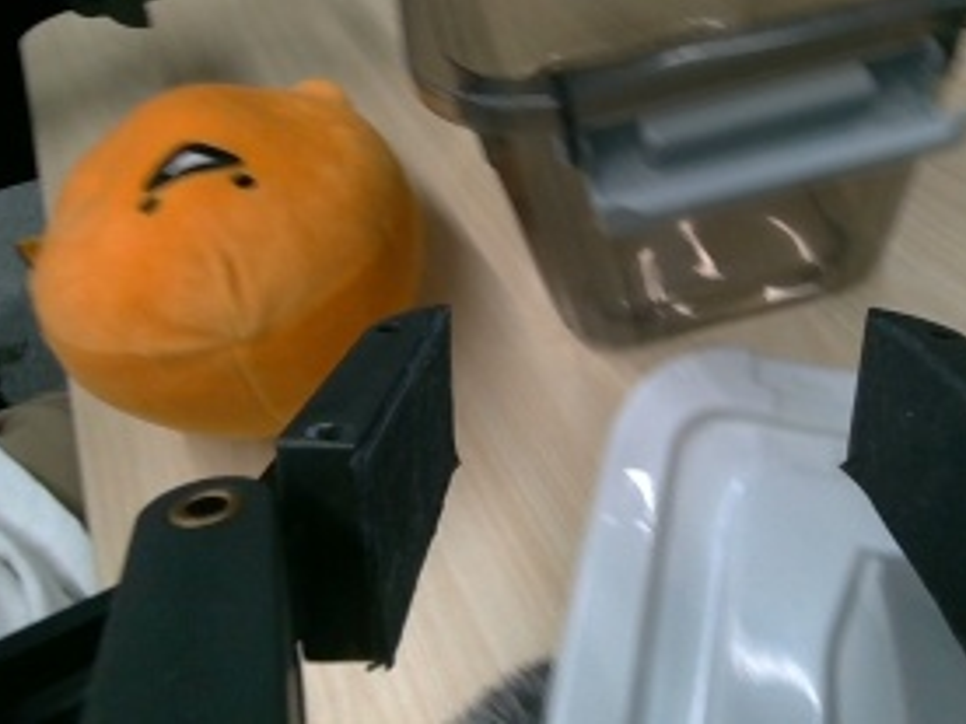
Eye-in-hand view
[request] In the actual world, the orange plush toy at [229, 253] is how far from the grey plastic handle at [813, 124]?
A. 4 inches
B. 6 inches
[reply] B.
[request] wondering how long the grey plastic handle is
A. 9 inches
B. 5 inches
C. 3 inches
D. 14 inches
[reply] C.
